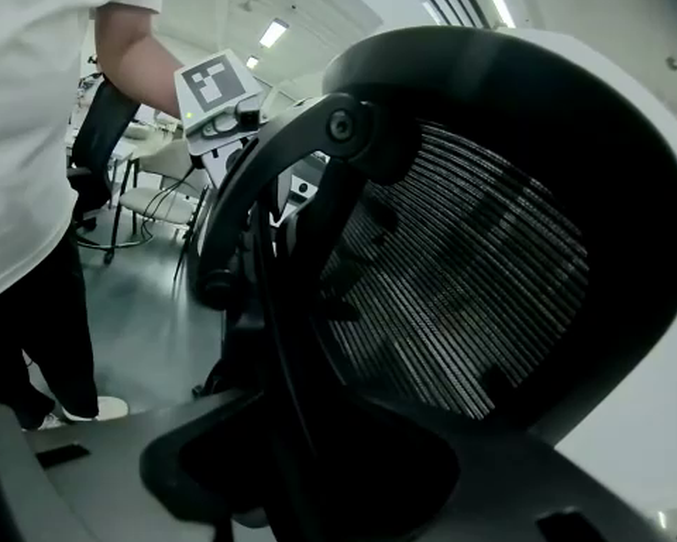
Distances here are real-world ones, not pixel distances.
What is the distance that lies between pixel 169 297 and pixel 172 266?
0.308 m

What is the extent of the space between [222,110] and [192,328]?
3.915ft

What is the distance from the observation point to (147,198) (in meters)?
0.932

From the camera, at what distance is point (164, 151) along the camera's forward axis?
101.0cm

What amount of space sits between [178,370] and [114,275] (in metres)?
0.743

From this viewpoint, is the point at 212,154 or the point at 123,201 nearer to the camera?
the point at 212,154

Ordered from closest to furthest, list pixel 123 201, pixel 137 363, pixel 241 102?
pixel 241 102 < pixel 137 363 < pixel 123 201

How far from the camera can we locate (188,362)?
840 millimetres

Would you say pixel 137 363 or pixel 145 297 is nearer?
pixel 137 363

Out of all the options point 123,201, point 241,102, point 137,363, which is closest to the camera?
point 241,102

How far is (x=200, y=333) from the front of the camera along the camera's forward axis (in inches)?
39.61

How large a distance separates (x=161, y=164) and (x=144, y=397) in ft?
4.508

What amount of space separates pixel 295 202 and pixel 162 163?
96.3cm

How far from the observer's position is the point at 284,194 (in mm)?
237

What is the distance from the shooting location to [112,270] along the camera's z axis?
86.7 centimetres

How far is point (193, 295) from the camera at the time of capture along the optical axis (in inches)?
45.81

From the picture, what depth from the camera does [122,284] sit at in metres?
0.861

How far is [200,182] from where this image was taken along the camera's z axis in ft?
3.732

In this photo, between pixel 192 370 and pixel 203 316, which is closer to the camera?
pixel 192 370

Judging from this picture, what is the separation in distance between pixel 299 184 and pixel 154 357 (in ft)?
3.733

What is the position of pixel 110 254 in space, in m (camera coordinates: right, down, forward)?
(-1.418, -0.135, 0.889)

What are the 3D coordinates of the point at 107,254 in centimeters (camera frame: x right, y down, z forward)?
(-142.8, -13.5, 87.4)

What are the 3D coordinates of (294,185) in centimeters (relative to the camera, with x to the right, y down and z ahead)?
(-21.6, -43.7, 102.9)
